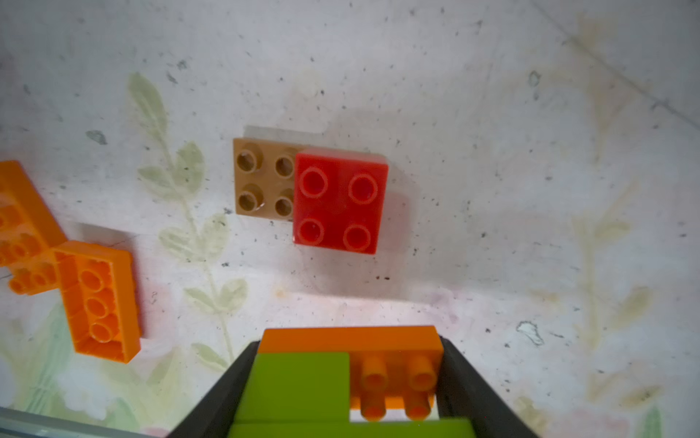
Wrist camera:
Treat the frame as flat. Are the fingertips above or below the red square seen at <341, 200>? below
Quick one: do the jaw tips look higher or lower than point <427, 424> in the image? higher
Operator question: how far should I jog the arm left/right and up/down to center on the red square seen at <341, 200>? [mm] left by 2 millimetres / up by 55 millimetres
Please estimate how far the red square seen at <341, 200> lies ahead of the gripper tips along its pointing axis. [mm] about 14 millimetres
